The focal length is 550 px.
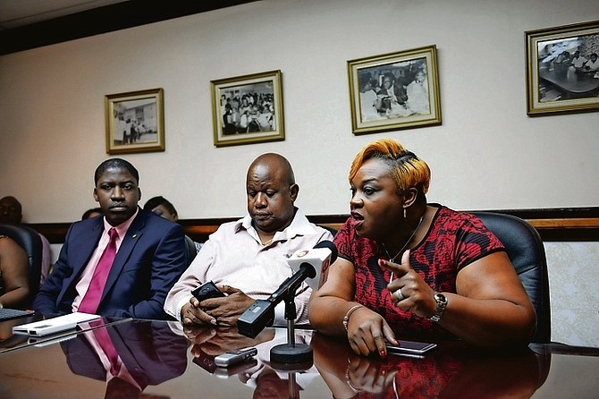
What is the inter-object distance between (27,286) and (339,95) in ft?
7.14

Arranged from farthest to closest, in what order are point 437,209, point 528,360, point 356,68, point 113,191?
point 356,68 → point 113,191 → point 437,209 → point 528,360

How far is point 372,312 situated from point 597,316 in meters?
2.03

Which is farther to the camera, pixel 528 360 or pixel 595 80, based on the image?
pixel 595 80

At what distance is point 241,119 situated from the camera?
3816mm

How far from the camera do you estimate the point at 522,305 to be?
141cm

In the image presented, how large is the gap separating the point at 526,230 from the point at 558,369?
0.66m

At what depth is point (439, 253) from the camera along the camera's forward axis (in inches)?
65.2

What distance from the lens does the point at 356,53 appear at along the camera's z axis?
11.4ft

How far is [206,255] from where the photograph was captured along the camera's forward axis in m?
2.60

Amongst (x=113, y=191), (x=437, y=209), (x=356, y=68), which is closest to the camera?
(x=437, y=209)

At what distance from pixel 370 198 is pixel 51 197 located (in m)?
3.65

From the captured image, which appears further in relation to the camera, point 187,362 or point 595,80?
point 595,80

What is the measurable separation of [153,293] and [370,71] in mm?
1849

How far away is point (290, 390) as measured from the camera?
3.74 ft

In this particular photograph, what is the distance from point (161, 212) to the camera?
3896 mm

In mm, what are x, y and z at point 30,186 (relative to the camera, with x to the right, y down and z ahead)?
(-2278, -110, 4668)

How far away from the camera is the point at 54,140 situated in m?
4.57

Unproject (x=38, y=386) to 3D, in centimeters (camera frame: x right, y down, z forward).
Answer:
(-59, 43, 125)

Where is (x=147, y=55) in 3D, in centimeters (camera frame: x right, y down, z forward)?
(-115, -109, 418)

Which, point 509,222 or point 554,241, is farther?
point 554,241

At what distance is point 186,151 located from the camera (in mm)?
4027

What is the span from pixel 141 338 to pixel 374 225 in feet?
2.62
